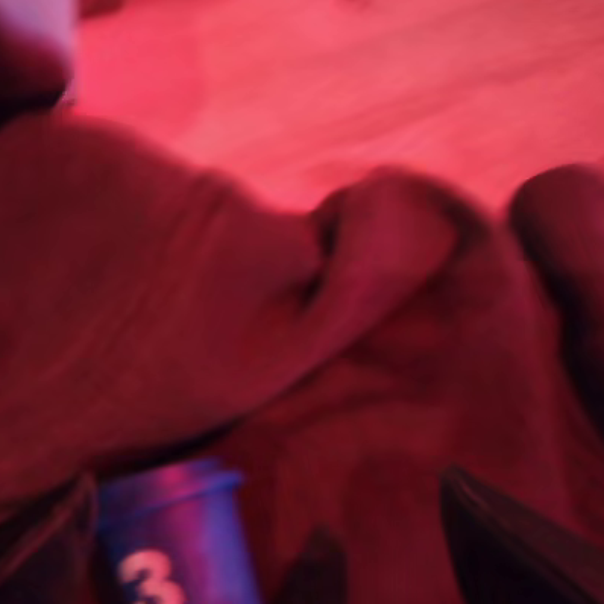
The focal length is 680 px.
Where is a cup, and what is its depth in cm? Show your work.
Position in the image: (169, 530)
Edges: (118, 591), (251, 567)
Span in the image = sqrt((251 - 118)^2 + (591 - 567)^2) = 135 px
True span ≈ 2.8 cm
Depth = focal length * true span / span in the image = 680 * 2.8 / 135 = 14.1 cm
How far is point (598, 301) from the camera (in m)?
0.199
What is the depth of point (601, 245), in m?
0.206
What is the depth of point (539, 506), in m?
0.176
